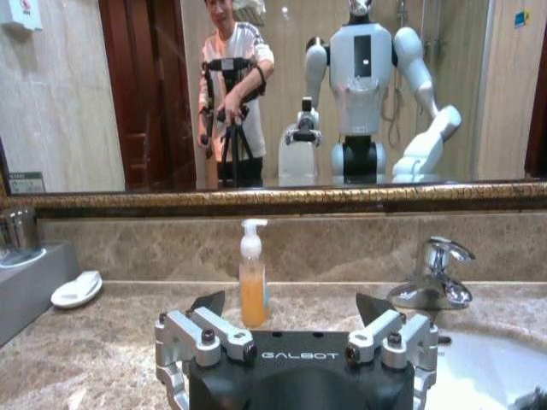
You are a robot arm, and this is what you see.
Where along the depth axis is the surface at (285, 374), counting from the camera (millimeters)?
111 millimeters

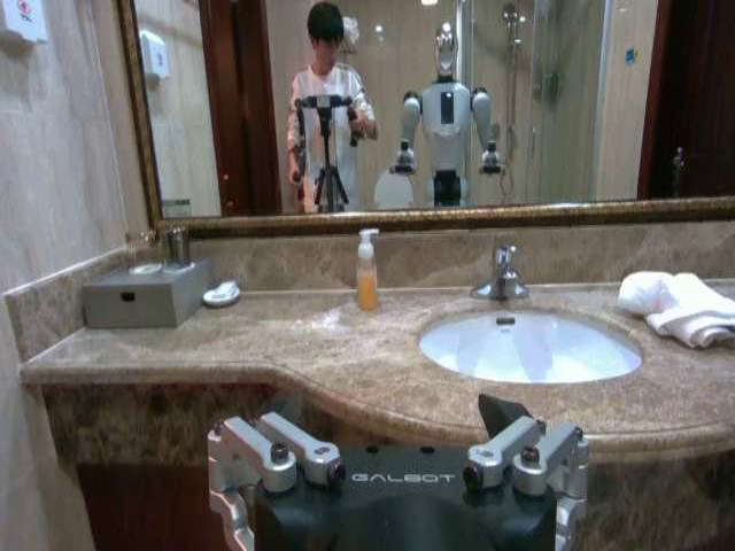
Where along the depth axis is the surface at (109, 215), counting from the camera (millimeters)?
1041 millimeters

